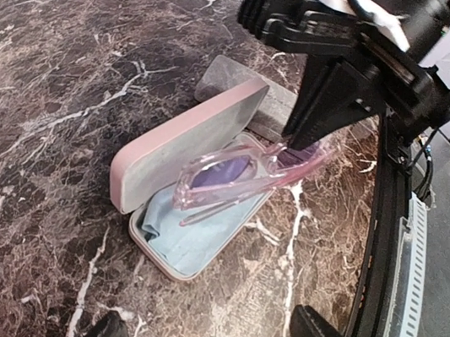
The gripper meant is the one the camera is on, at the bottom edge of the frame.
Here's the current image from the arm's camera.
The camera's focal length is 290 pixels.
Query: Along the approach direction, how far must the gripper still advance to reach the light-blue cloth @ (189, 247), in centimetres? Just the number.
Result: 12.0
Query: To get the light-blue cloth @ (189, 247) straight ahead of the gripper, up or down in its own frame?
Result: down
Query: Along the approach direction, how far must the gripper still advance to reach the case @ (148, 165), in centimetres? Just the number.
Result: 10.4
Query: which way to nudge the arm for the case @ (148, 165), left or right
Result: left
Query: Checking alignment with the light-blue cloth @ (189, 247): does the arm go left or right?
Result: left
